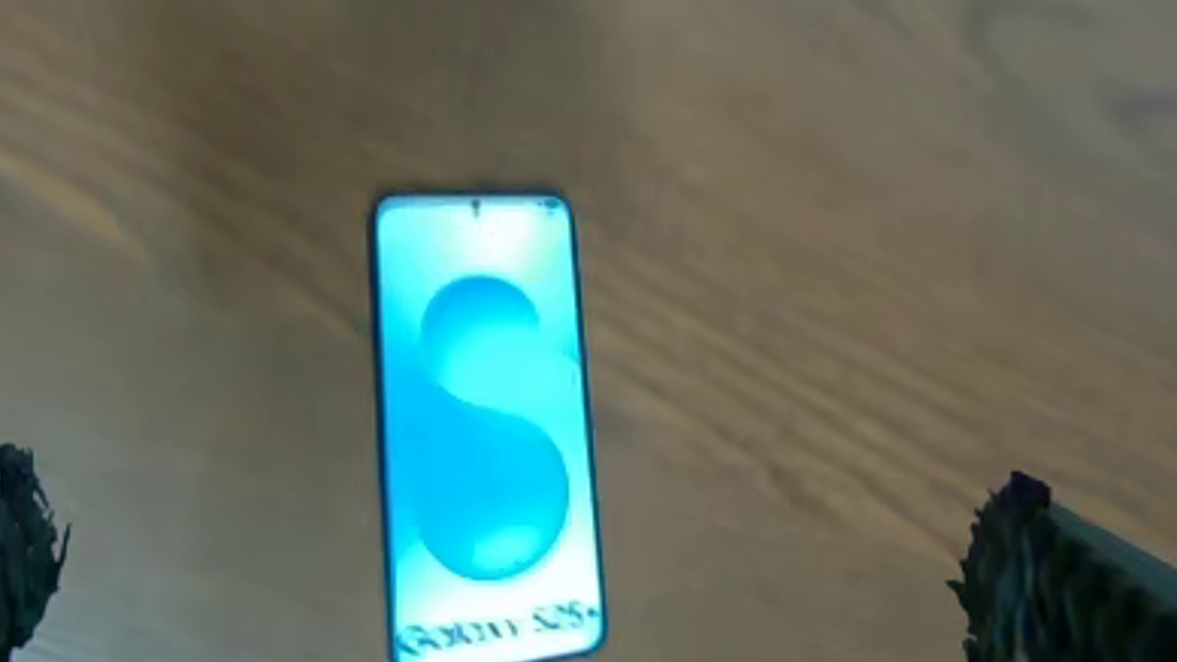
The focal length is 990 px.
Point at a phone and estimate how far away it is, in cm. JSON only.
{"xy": [500, 593], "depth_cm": 32.2}
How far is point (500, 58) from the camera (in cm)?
37.2
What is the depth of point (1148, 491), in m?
0.448
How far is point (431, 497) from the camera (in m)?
0.320
